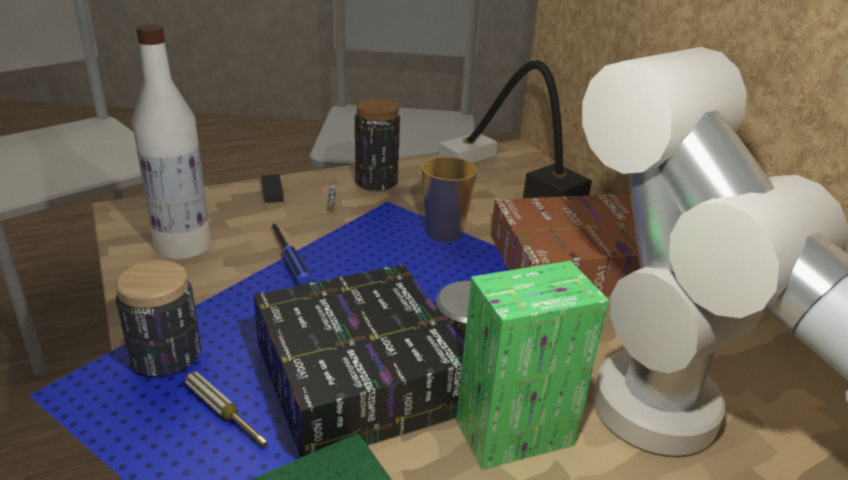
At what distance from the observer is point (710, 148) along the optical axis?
56.1cm

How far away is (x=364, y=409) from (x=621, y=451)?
25.9 cm

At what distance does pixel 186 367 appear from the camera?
730 millimetres

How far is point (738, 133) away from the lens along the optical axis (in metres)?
0.892

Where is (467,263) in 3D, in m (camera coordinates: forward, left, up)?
(0.948, -0.061, -0.033)

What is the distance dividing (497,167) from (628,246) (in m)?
0.394

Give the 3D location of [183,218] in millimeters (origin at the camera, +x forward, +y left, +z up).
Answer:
(894, 318, 28)

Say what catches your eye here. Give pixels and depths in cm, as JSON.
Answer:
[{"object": "screwdriver", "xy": [219, 402], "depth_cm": 67.5}, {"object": "block", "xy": [272, 188], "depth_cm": 108.1}]

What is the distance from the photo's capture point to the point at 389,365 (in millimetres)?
652

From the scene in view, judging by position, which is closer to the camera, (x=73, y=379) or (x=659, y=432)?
(x=659, y=432)

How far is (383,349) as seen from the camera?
2.204ft

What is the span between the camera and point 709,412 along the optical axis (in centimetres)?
67.3

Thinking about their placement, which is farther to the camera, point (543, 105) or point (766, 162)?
point (543, 105)

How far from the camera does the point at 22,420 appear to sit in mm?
1534

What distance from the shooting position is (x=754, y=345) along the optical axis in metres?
0.824

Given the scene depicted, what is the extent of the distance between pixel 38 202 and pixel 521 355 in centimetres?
130.4

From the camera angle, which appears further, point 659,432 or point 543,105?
point 543,105

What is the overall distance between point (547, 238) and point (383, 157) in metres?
0.326
